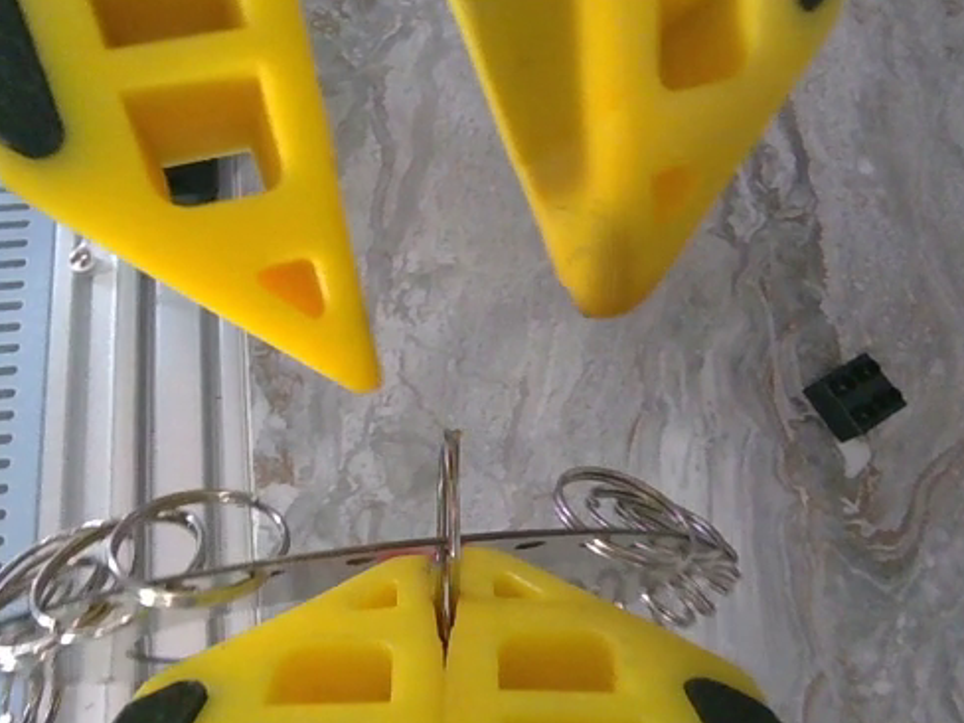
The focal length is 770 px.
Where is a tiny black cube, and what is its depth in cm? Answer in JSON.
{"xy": [852, 396], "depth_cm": 37.4}
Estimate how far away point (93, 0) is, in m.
0.06
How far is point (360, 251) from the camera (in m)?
0.40
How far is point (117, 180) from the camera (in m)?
0.06
